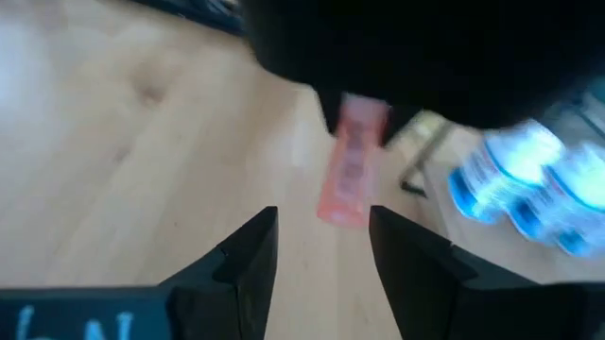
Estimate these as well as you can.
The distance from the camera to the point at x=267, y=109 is 36 cm.
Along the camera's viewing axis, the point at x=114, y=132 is 27 cm out.
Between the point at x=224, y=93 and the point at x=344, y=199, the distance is 27 cm.
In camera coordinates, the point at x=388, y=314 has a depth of 23 cm.
